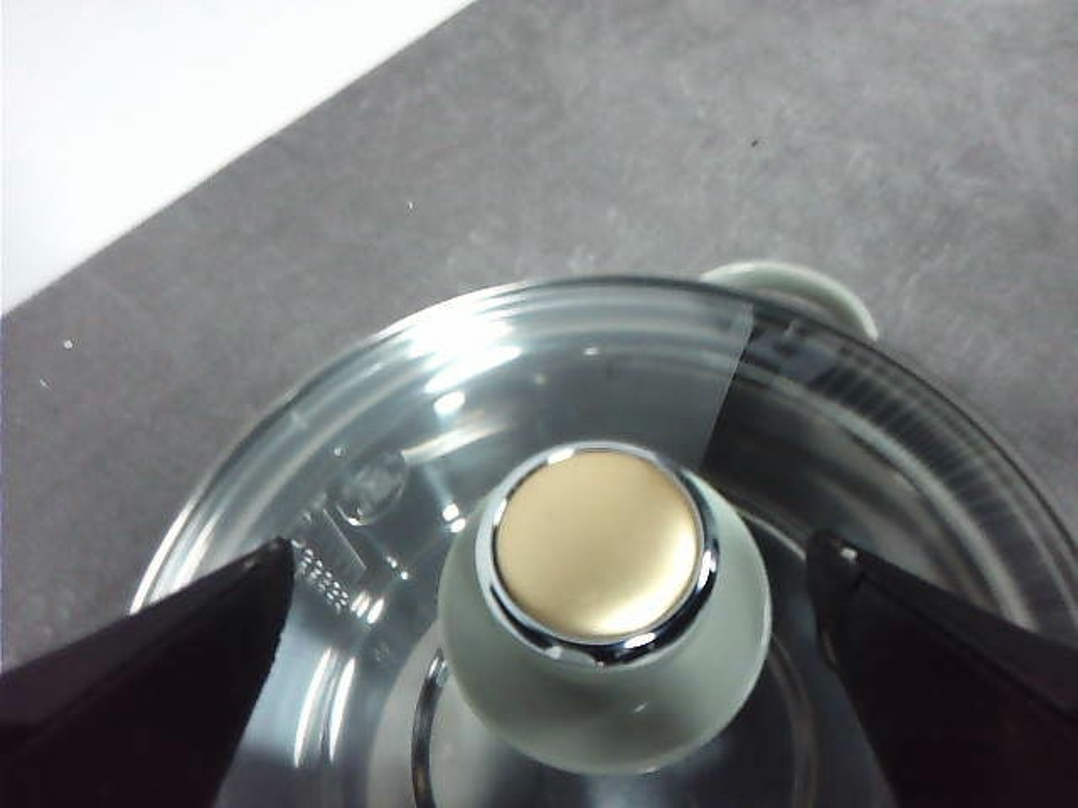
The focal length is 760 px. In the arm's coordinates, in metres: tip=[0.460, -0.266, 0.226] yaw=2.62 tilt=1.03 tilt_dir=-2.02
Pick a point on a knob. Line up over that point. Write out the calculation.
Knob: at (598, 558)
Spot straight below the gripper: (558, 587)
Error right in the image ≈ 0.008 m
Error up in the image ≈ 0.006 m
Image right, in the arm's axes = (cos(yaw), sin(yaw)) = (cos(2.62), sin(2.62)) = (-0.867, 0.498)
Image up, in the arm's axes = (-sin(yaw), cos(yaw)) = (-0.498, -0.867)
Move = error right × image right + error up × image up = 0.008 × (-0.867, 0.498) + 0.006 × (-0.498, -0.867) = (-0.010, -0.001) m
New position = tip + move = (0.460, -0.266) + (-0.010, -0.001) = (0.450, -0.267) m
Distance to move = √((-0.010)² + (-0.001)²) = 0.010 m
Lined up before the move (within 0.02 m)? 0.010 < 0.02, so yes
